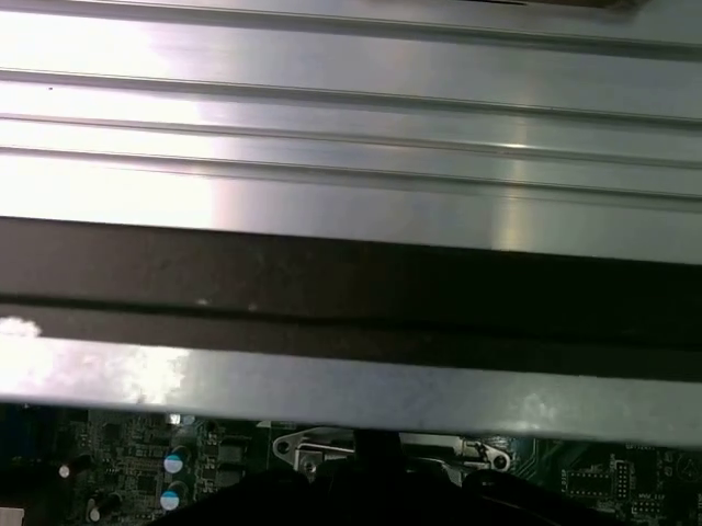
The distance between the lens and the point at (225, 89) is 219 mm.
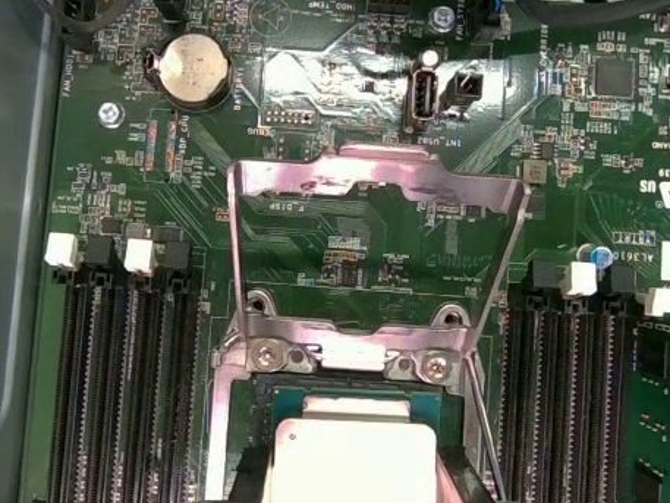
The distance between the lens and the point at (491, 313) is 168 mm.
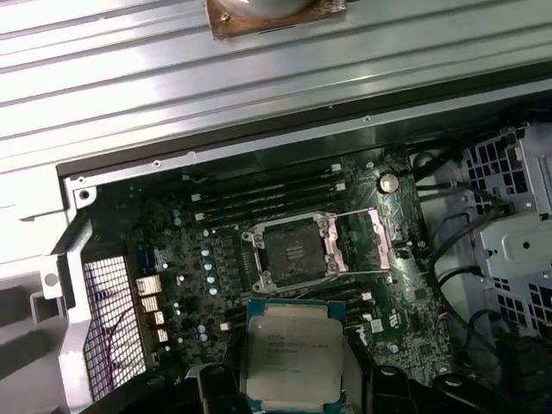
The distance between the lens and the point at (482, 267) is 292 mm.
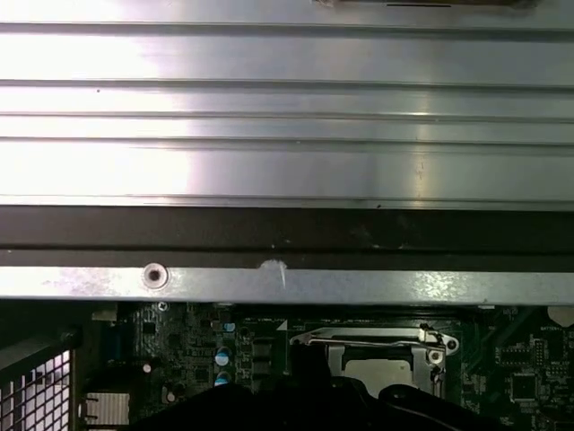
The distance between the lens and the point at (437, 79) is 242 mm.
